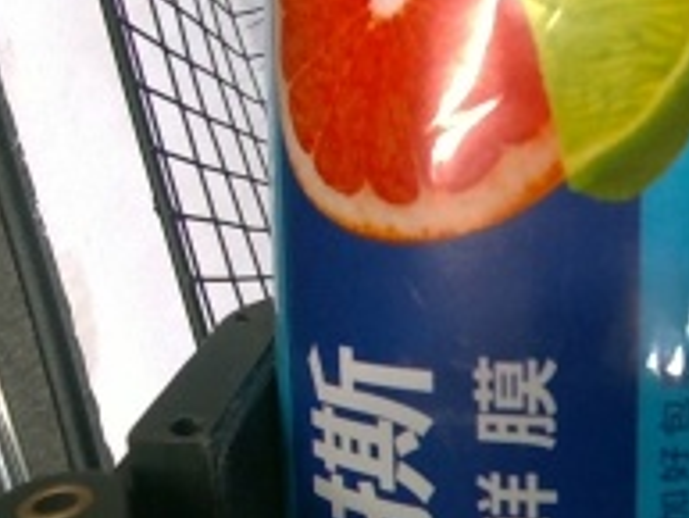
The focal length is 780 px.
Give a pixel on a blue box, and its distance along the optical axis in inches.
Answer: (x=562, y=412), 2.2 inches
